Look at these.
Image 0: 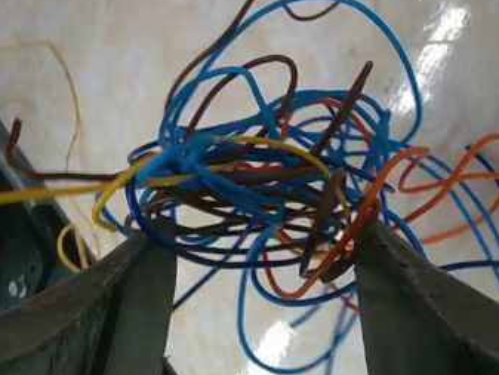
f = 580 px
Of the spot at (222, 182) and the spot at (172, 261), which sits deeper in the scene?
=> spot at (222, 182)
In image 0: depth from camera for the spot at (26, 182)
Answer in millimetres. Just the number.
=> 438
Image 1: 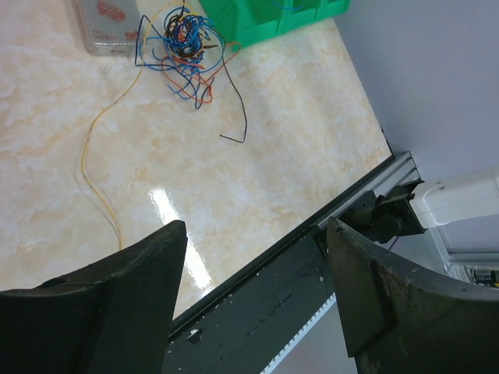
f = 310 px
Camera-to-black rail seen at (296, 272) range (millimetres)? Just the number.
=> 486
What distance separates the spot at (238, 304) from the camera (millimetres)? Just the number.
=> 420
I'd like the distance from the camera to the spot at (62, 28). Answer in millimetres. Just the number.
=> 360
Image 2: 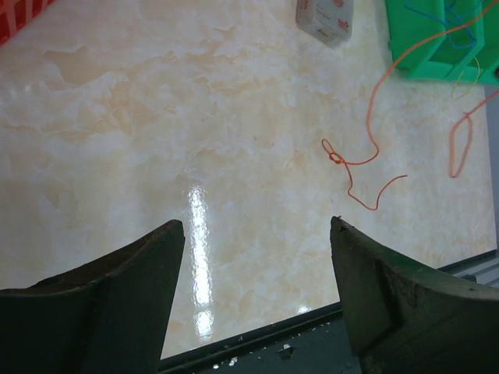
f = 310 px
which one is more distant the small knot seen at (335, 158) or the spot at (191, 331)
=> small knot seen at (335, 158)
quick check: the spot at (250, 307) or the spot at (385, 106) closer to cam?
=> spot at (250, 307)
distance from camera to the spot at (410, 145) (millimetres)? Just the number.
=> 483
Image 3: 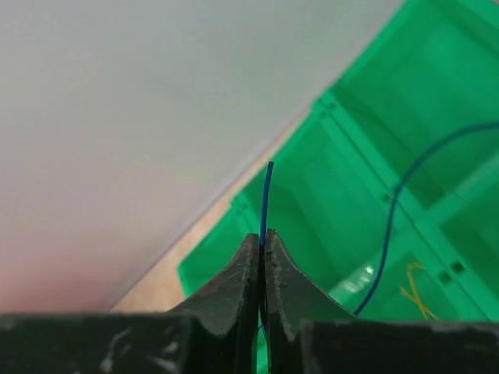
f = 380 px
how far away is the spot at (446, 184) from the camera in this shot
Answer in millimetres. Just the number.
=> 291
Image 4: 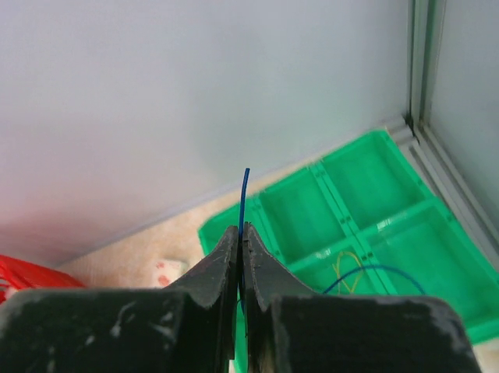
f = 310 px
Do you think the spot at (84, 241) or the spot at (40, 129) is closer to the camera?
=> spot at (40, 129)
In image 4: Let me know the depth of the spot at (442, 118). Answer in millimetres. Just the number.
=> 510
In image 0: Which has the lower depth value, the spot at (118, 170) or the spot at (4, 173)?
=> spot at (118, 170)
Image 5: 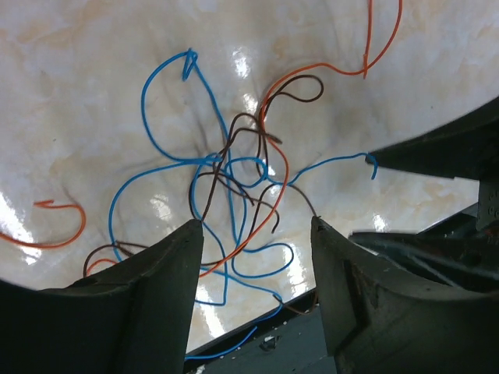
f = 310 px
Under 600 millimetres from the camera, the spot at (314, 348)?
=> yep
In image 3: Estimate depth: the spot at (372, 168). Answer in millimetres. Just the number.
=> 262
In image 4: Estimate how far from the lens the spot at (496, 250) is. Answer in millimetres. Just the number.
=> 457
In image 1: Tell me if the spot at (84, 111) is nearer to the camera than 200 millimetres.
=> nope
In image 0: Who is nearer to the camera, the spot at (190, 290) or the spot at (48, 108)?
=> spot at (190, 290)
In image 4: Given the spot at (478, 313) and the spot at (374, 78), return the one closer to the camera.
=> spot at (478, 313)
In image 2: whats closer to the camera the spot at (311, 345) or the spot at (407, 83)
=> spot at (311, 345)
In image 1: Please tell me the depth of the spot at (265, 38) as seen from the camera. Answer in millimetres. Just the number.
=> 514
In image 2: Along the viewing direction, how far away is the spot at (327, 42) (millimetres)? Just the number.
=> 385
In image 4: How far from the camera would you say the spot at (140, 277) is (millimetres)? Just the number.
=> 678
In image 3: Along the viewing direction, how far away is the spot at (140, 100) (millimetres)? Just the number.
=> 372
